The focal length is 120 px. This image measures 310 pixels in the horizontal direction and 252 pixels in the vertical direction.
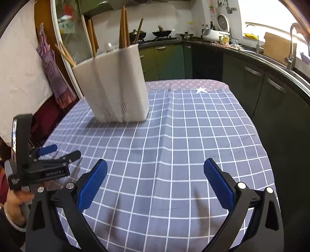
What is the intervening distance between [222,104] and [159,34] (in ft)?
5.640

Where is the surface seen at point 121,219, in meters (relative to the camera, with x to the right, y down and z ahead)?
(-0.045, 0.125, 0.124)

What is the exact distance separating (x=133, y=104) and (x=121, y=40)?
0.416 feet

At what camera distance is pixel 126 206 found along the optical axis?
138mm

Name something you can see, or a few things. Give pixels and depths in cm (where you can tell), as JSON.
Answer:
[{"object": "grey-blue checked tablecloth", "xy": [174, 139], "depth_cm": 21.4}, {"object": "pale fork", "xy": [109, 51]}, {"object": "sink tap", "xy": [292, 44]}, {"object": "white plastic utensil holder", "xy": [114, 85], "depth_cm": 20.6}, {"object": "pinkish patterned cloth", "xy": [186, 84], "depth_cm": 37.4}]

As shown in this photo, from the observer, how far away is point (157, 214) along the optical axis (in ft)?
0.413

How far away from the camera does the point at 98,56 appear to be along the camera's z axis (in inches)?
6.45

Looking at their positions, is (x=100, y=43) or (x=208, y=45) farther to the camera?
(x=100, y=43)

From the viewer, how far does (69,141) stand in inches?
10.32

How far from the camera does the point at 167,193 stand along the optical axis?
0.478 ft

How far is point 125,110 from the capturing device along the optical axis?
0.248 m

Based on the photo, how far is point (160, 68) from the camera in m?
1.553

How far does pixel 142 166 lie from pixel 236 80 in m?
0.847

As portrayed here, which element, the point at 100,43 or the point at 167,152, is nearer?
the point at 167,152

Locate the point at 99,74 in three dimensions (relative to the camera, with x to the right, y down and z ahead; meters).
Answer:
(-0.102, -0.099, 0.192)

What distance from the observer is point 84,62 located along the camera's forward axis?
0.569 feet

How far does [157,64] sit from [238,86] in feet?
3.902

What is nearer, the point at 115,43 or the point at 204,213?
the point at 204,213
